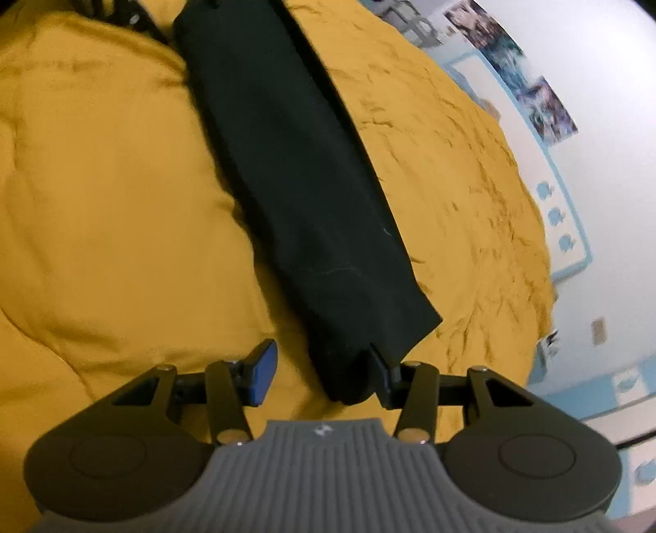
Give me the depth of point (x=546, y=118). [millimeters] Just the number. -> 1307
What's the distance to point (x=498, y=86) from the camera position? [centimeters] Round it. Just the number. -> 142
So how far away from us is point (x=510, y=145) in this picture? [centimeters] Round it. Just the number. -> 147
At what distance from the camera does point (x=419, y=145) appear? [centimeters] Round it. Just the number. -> 60
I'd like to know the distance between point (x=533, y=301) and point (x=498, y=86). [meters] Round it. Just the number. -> 1.35
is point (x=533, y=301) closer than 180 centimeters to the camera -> Yes.
